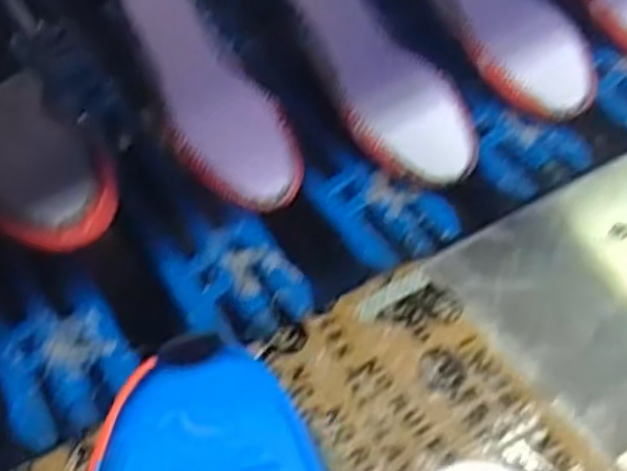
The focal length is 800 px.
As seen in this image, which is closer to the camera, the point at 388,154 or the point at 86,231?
the point at 86,231

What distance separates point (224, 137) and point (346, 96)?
0.108 meters

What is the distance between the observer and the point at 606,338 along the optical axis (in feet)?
1.800

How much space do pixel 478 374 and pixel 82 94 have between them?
48.3 centimetres

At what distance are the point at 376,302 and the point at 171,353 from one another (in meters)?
0.260

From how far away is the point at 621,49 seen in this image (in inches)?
29.80

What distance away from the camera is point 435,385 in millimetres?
523

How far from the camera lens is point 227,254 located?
63.8cm

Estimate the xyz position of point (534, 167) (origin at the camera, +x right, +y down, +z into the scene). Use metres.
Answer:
(0.193, -0.059, 0.689)

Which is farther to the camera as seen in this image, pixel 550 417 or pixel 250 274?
pixel 250 274

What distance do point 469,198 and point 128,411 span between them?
0.421 meters

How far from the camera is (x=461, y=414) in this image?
0.509m

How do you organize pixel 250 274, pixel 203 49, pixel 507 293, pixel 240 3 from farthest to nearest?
1. pixel 240 3
2. pixel 203 49
3. pixel 250 274
4. pixel 507 293

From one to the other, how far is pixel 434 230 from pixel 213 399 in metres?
0.355

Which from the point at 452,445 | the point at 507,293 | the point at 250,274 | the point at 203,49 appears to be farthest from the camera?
the point at 203,49

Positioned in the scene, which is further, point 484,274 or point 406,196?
point 406,196

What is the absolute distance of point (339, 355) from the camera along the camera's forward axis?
1.772 feet

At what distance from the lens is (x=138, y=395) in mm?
323

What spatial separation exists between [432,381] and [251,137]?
10.28 inches

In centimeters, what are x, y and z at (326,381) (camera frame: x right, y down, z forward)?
(0.9, 9.7, 52.9)

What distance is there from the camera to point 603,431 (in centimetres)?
49.0

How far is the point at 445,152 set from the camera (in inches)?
26.49

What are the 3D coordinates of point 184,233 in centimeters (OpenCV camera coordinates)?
(-10.7, -0.2, 66.5)
